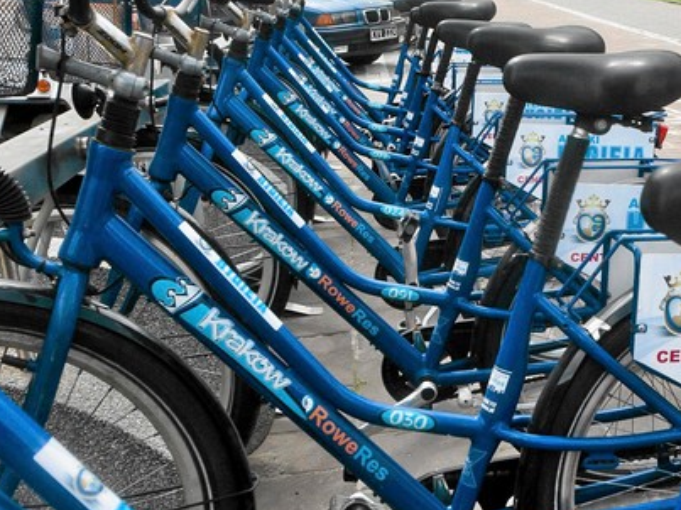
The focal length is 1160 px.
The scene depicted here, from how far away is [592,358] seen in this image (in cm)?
247

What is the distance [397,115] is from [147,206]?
3673 millimetres

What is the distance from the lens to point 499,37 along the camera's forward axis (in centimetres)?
366

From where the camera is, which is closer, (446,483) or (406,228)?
(446,483)

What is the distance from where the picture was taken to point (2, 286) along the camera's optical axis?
94.1 inches

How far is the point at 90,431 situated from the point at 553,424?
969 mm

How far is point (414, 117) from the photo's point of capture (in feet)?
18.8

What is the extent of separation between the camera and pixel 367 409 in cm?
264

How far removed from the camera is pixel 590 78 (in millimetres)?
2435

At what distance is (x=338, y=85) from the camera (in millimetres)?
6006

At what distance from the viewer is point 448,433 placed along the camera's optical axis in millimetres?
2604

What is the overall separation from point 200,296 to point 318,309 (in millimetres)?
2542

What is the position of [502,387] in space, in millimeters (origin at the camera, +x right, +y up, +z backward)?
(356, -289, -2498)

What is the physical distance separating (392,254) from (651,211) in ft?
8.09

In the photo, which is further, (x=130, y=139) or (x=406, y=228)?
(x=406, y=228)

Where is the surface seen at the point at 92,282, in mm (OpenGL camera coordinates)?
(-528, -63, -2653)

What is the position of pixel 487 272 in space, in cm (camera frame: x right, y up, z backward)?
(47, -6, -367)

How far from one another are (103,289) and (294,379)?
1.72 ft

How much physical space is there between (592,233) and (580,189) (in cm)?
12

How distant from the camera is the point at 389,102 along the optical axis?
257 inches
